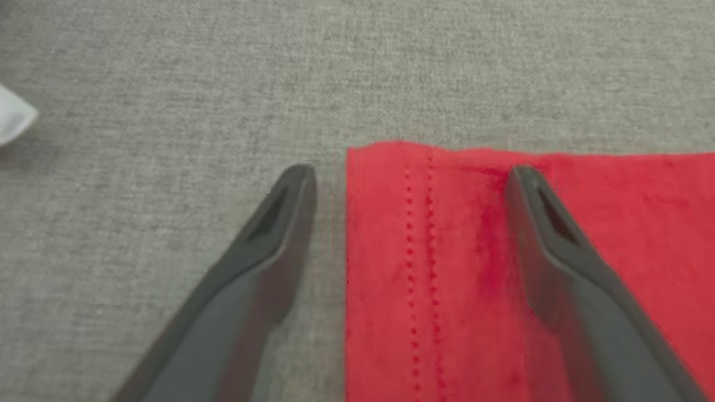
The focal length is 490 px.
Question: Tell me if the spot at pixel column 177, row 29 is farther away than the spot at pixel column 426, row 174.
Answer: yes

Question: Let me know the depth of the spot at pixel column 93, row 159. Give it in inches. Digits only.
Answer: 4.5

Question: What distance separates the spot at pixel column 649, row 37 from the camera in inches? Digits only.
Answer: 5.1

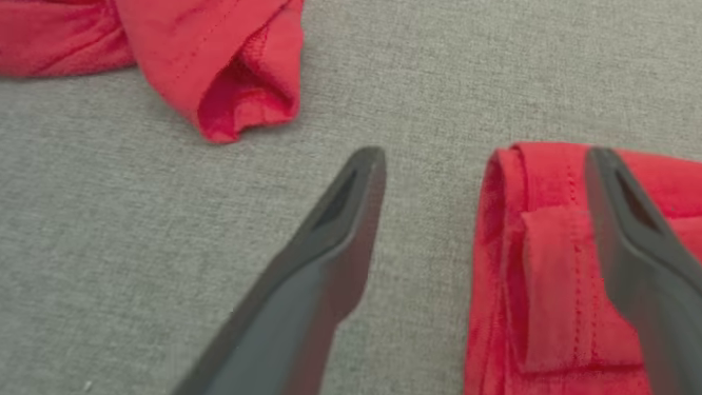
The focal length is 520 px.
Question: Let me know the depth of the spot at pixel column 291, row 216. Give it in inches. Digits only.
Answer: 6.7

Question: What distance separates the spot at pixel column 680, row 205 from the camera in inches? Digits only.
Answer: 5.3

